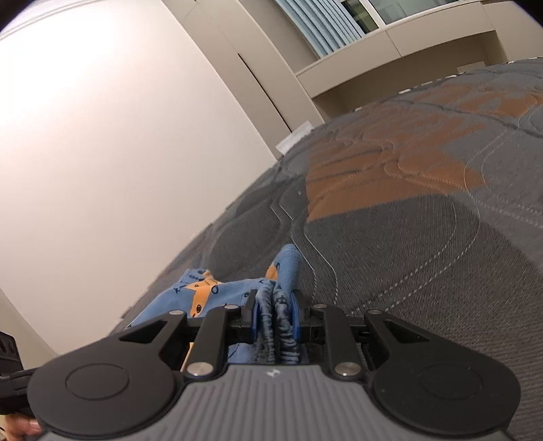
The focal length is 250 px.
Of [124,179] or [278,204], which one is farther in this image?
[124,179]

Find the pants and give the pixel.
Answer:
(204, 292)

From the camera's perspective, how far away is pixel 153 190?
4.410 ft

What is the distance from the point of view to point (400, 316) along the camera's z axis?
15.7cm

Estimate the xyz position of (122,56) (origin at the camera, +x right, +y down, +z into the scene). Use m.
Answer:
(-1.049, -1.237, 1.160)

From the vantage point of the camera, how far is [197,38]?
1507 millimetres

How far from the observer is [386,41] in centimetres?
100.8

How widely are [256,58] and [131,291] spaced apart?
1723mm

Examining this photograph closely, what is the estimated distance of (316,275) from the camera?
25.5 centimetres

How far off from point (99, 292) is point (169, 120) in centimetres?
113.7

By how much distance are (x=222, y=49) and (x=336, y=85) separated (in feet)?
3.047

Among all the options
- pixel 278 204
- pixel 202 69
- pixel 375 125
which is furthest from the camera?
pixel 202 69

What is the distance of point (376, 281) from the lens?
20.1 cm

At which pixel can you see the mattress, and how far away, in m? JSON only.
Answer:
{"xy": [424, 237], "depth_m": 0.204}

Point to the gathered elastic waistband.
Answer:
[280, 325]

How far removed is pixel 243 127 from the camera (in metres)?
1.800

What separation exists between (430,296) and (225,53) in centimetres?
204.6

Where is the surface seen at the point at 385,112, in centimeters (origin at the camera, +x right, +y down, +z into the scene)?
(34.7, -38.9, 66.9)

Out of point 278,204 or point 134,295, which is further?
point 134,295

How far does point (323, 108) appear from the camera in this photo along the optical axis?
5.213 feet

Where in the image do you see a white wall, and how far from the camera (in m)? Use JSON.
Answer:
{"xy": [118, 135], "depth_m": 1.199}
